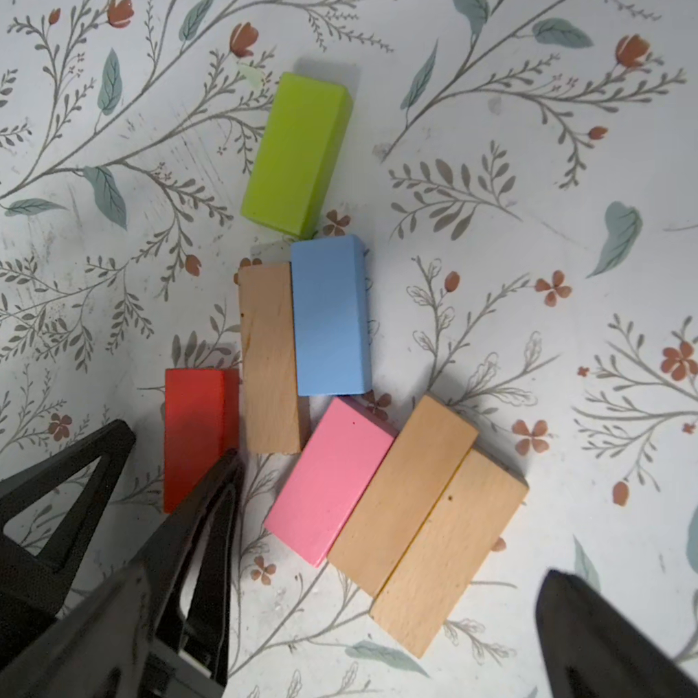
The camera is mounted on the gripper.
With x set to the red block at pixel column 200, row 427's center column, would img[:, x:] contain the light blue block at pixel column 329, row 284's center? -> yes
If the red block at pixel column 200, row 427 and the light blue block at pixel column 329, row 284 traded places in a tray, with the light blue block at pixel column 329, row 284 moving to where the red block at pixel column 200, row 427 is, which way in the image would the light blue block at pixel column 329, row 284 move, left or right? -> left
